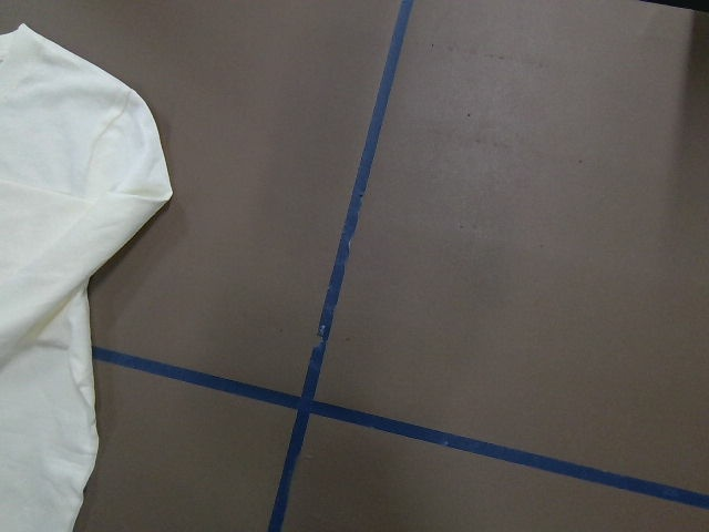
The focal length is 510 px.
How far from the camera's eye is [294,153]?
1.437 ft

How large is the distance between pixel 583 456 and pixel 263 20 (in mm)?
450

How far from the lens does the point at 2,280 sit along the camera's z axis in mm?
431

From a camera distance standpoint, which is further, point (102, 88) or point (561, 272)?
point (102, 88)

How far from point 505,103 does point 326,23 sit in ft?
0.570

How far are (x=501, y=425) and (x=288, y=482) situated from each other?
168mm

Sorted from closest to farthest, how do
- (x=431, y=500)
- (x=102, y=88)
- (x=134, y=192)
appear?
1. (x=431, y=500)
2. (x=134, y=192)
3. (x=102, y=88)

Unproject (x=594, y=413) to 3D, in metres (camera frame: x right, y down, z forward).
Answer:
(0.181, 0.114, 0.390)

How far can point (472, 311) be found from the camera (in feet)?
1.335

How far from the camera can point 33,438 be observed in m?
0.405

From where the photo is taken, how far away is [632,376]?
0.393 m

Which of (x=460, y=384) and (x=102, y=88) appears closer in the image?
(x=460, y=384)

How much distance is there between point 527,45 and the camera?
444 mm

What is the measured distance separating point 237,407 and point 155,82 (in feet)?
0.959

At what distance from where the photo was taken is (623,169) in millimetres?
421

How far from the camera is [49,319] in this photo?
0.413 metres

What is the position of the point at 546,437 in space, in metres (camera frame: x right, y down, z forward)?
(0.145, 0.131, 0.389)

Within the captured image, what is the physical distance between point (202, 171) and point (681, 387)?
0.421 m

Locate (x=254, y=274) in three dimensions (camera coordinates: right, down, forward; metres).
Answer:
(-0.084, 0.008, 0.422)

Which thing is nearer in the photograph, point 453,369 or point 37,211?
point 453,369

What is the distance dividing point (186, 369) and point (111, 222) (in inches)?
5.22

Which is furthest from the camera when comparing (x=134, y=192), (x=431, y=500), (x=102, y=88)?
(x=102, y=88)

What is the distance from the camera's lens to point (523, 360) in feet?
1.309
